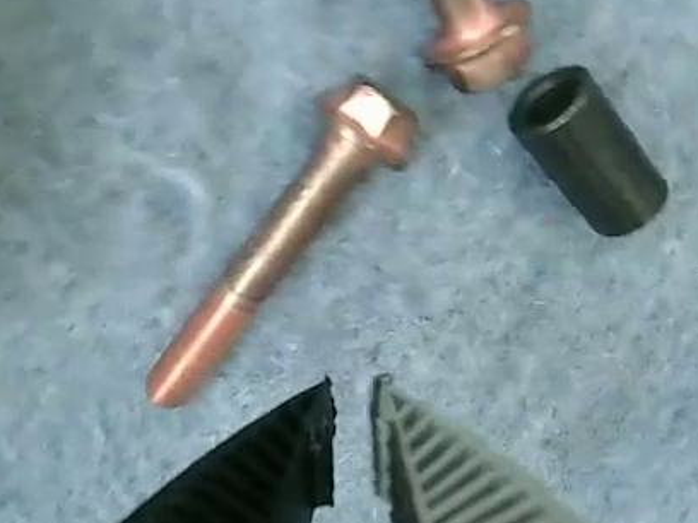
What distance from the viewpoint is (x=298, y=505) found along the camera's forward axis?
107 millimetres

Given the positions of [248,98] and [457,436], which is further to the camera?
[248,98]

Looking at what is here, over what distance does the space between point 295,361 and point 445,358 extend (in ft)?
0.12

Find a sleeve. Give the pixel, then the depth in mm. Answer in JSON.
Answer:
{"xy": [585, 151], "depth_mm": 146}

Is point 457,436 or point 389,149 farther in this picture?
point 389,149

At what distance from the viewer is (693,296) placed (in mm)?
189

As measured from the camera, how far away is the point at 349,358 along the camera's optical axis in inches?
6.61

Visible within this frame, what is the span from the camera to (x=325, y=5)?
136 mm

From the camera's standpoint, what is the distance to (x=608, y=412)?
0.648 ft

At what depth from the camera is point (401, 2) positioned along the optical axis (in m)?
0.14

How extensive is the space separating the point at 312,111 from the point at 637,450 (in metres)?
0.13

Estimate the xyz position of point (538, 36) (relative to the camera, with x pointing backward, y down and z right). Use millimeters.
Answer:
(-149, -43, 36)

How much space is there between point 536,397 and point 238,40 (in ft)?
0.36

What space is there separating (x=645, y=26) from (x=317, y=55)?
0.07 meters

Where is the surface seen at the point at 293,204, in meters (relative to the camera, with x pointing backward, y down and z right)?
(-0.146, -0.011, -0.010)

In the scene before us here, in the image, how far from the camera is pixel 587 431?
0.651ft

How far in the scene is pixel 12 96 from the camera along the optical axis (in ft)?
0.42

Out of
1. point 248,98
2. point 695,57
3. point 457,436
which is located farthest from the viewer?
point 695,57
